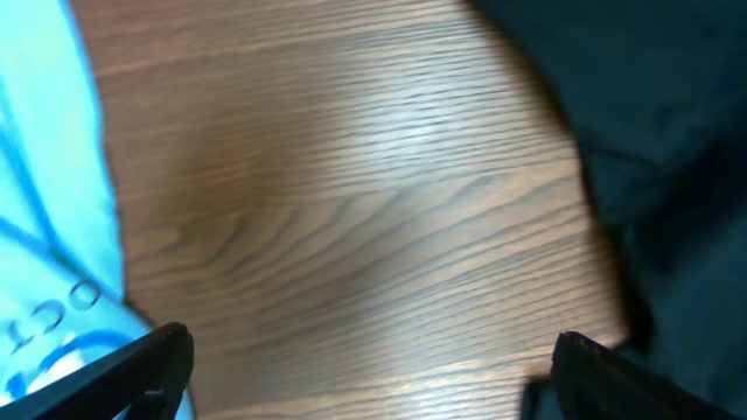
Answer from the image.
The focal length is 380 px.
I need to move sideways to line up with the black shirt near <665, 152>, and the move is 18.3 centimetres to the right.
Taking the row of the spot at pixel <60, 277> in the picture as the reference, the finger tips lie below it.
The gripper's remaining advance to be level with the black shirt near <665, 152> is 15.7 centimetres.
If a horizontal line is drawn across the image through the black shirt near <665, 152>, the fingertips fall below it.
